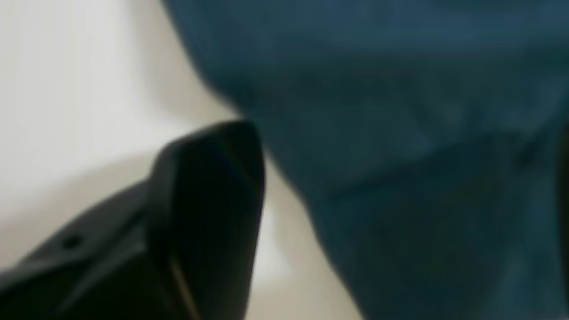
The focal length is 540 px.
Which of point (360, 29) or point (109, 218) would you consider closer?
point (109, 218)

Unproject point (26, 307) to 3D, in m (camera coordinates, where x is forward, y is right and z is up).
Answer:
(0.071, -0.029, -0.017)

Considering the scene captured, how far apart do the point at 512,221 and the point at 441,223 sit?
19 mm

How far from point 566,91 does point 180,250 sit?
95mm

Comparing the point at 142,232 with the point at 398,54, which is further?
the point at 398,54

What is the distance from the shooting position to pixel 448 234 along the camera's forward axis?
14.1 centimetres

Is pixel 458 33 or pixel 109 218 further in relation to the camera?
pixel 458 33

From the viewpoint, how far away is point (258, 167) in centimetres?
11.2

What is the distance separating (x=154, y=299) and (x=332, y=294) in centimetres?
8.8

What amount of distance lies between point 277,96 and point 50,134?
2.98 inches

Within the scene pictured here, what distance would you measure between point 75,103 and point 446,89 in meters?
0.108

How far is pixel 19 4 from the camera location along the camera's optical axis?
6.75 inches

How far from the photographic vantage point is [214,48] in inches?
5.85

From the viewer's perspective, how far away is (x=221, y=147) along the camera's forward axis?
0.324 feet

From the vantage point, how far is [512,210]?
0.432 feet

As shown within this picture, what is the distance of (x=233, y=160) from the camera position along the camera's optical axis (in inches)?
4.02

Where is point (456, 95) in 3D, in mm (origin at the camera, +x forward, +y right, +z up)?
(128, 42, 16)

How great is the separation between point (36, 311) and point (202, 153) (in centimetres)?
3.2

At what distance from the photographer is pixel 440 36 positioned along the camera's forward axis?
12.5 centimetres

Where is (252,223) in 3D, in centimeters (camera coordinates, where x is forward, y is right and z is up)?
(10.8, -0.5, -1.2)

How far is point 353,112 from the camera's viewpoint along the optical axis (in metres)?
0.141
